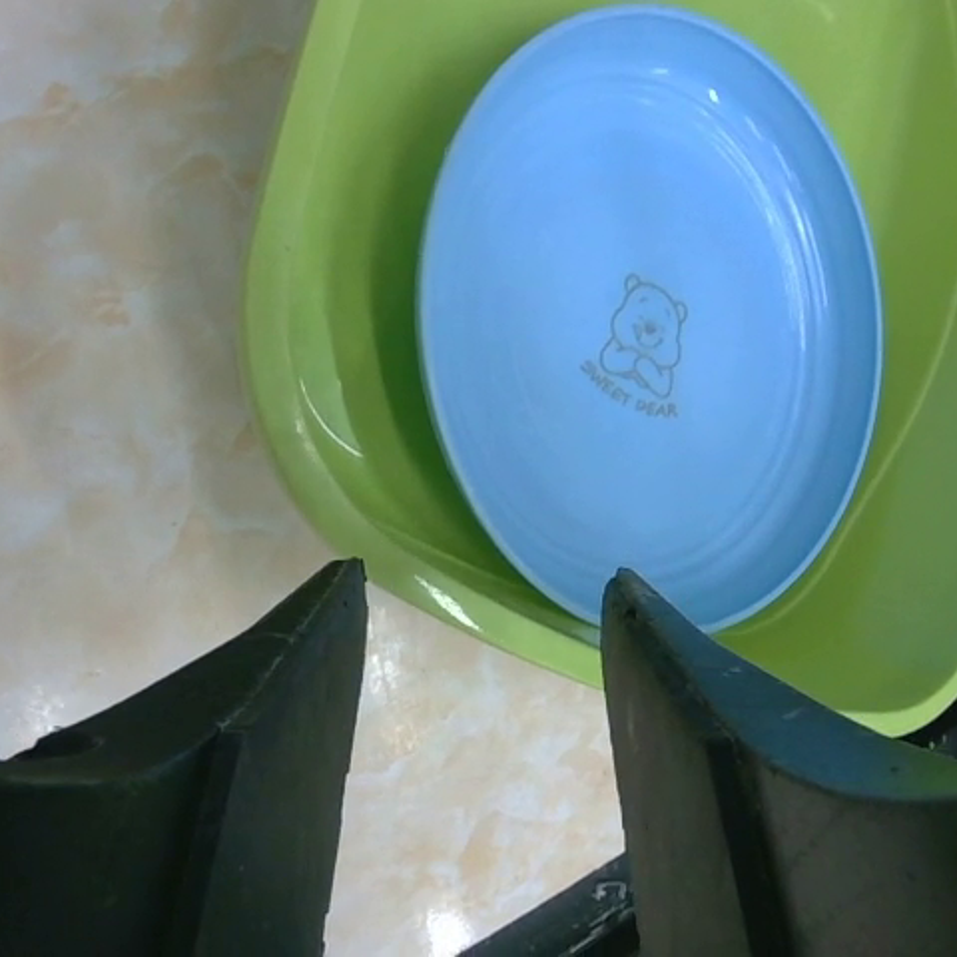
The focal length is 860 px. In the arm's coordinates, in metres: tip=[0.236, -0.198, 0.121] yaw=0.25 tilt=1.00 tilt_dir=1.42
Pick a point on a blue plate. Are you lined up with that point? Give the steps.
Blue plate: pixel (652, 288)
Where the gripper would land if lowered straight down: (397, 575)
Error right in the image ~ 0.127 m
Error up in the image ~ 0.087 m
Image right, in the arm's axes = (cos(yaw), sin(yaw)) = (cos(0.25), sin(0.25)) = (0.969, 0.247)
Image up, in the arm's axes = (-sin(yaw), cos(yaw)) = (-0.247, 0.969)
Move = error right * image right + error up * image up = 0.127 * (0.969, 0.247) + 0.087 * (-0.247, 0.969) = (0.102, 0.116) m
New position = tip + move = (0.236, -0.198) + (0.102, 0.116) = (0.338, -0.082) m
Distance to move = sqrt(0.102**2 + 0.116**2) = 0.154 m
Lined up (within 0.02 m)? 0.154 >= 0.02, so no
